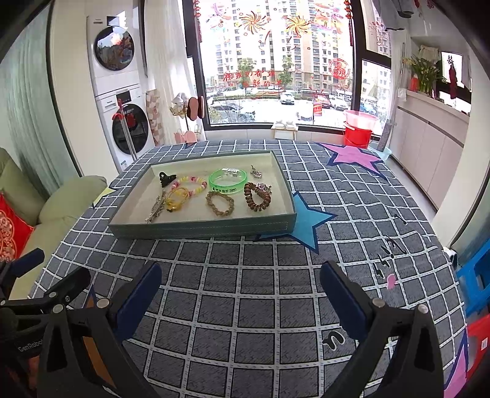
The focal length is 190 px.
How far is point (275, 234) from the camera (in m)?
0.257
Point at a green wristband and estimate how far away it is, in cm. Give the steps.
Pixel: (218, 184)
Opposite edges: (208, 181), (246, 181)
Apparent size = 246 − 208 = 38 px
Physical size ≈ 7.3 cm
Depth = focal length × physical size / apparent size = 190 × 7.3 / 38 = 36.5 cm
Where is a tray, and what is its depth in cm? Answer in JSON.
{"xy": [143, 192], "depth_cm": 36.7}
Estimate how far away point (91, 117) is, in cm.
75.5
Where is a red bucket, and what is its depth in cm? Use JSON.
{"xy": [356, 137], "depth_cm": 150.9}
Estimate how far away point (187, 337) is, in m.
0.155
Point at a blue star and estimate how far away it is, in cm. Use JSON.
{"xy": [308, 219], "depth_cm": 27.4}
